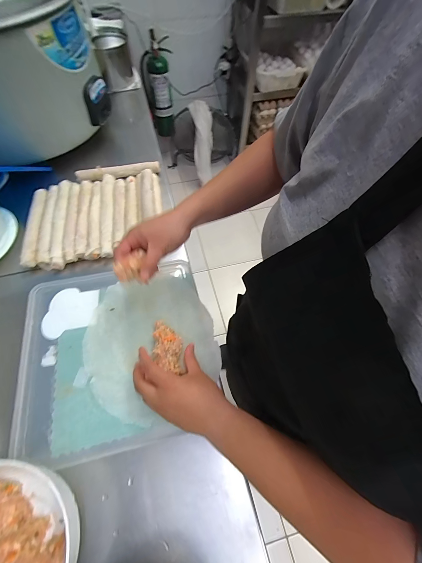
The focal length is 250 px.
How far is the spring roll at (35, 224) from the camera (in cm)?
52.4
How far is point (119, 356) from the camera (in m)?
0.42
